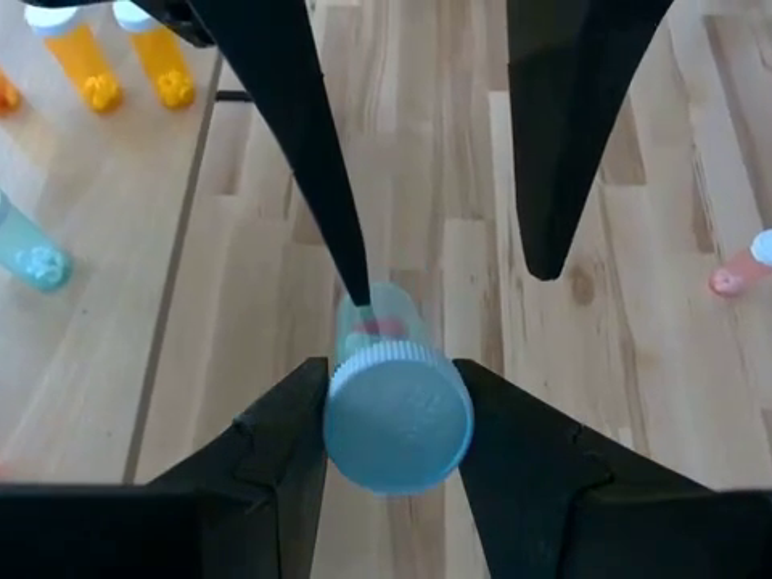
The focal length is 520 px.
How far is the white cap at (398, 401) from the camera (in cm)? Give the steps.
True size ≈ 2.7 cm
Endpoints: (398, 341), (398, 492)
Size in the image = 492 - 341 = 151 px
Distance = focal length * true size / size in the image = 520 * 2.7 / 151 = 9.3 cm
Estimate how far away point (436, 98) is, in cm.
49.2
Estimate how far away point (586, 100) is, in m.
0.10
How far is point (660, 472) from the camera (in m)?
0.06
